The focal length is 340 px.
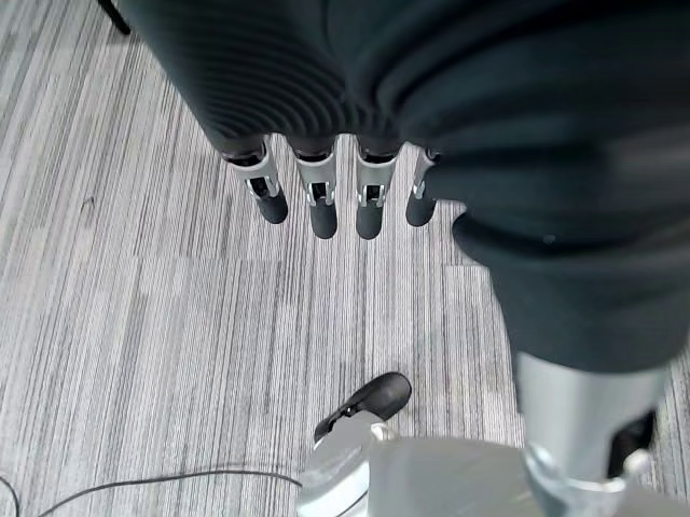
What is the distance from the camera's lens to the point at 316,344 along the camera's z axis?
584 mm

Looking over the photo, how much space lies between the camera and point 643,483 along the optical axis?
524 millimetres

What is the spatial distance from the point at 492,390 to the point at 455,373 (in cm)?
6.4

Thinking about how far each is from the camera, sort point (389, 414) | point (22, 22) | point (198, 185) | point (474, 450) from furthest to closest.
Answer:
point (22, 22) → point (198, 185) → point (389, 414) → point (474, 450)

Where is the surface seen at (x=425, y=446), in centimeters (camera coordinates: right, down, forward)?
(5.1, 11.9, 23.8)

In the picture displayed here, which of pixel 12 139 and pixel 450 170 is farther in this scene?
pixel 12 139

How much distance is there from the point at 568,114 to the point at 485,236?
1.01 inches

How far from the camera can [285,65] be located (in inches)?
2.45

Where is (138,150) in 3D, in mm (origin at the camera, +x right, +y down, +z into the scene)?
(-432, -257, 687)

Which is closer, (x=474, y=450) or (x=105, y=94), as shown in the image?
(x=474, y=450)

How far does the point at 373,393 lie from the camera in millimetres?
538

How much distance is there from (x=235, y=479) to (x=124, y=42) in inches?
36.86

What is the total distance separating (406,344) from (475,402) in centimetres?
14.4

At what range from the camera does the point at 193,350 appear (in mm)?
585

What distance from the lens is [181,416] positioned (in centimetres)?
55.9

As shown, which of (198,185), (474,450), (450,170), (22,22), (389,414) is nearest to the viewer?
(450,170)

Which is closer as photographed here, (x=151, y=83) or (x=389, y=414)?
(x=389, y=414)

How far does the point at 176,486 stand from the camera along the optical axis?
0.54 m

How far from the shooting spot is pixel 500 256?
2.57 inches

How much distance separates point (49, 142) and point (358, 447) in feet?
2.83

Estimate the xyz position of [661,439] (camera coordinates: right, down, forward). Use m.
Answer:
(0.493, 0.260, 0.537)

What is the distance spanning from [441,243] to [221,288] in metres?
0.41

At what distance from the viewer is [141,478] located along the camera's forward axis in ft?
1.77
